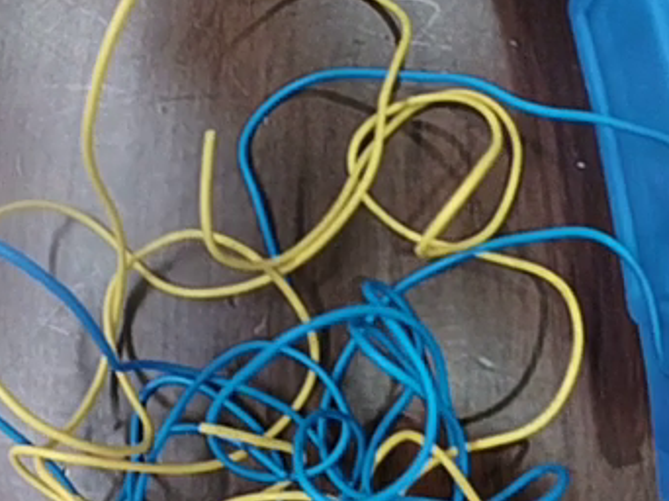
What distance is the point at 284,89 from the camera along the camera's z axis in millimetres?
157

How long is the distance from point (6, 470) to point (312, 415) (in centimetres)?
8.2

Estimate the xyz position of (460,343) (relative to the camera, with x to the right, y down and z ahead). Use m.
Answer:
(0.029, 0.021, 0.150)

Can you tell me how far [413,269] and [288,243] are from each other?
0.030 m

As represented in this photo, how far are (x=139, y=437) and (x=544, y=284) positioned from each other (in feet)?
0.337

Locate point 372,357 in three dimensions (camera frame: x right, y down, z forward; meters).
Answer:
(0.008, 0.023, 0.139)

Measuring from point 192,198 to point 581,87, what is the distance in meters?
0.101

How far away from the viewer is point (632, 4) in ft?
0.365

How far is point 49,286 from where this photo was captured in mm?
150

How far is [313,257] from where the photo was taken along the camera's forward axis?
6.06 inches

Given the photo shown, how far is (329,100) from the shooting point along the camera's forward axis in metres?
0.159

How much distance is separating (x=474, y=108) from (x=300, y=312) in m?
0.065

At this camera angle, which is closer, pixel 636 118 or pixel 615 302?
pixel 636 118

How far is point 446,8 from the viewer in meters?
0.162

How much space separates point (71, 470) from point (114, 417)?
0.018 metres

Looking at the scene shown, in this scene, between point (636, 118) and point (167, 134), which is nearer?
point (636, 118)

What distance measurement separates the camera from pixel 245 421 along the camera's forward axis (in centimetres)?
14.6

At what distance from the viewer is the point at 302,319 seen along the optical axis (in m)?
0.152

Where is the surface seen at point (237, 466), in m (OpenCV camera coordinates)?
(-0.022, 0.047, 0.139)

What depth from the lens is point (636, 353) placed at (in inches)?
5.86

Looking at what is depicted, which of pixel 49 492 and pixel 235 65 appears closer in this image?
pixel 49 492
